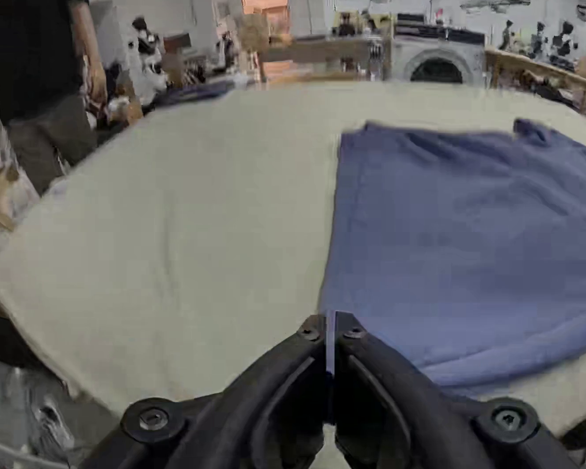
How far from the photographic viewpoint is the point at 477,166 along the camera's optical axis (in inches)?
11.49

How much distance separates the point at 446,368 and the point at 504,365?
0.166ft

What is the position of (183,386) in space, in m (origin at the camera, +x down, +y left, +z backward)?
(0.124, 0.091, -0.172)

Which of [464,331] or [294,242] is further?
[294,242]

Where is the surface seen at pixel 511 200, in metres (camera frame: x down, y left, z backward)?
(-0.037, -0.281, -0.240)

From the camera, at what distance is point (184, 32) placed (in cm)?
410.4

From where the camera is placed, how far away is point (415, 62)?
107.2 centimetres

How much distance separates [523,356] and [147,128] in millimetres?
968

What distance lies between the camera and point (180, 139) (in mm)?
548

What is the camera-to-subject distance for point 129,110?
91.26 inches

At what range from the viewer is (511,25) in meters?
2.782

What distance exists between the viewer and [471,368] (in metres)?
0.140

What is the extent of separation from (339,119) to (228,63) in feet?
11.804

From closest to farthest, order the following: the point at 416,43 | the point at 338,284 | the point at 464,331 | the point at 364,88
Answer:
1. the point at 464,331
2. the point at 338,284
3. the point at 364,88
4. the point at 416,43

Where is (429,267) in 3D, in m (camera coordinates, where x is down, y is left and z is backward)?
(0.034, -0.127, -0.212)

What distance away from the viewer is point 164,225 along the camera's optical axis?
12.48 inches

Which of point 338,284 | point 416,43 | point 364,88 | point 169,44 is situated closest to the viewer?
point 338,284

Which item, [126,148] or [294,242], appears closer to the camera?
[294,242]

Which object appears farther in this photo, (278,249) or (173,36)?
(173,36)

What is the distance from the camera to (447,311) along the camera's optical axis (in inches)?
7.05

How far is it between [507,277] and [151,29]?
19.536 ft

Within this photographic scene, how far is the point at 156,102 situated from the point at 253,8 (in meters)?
3.965

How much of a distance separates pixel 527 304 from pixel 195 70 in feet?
15.246
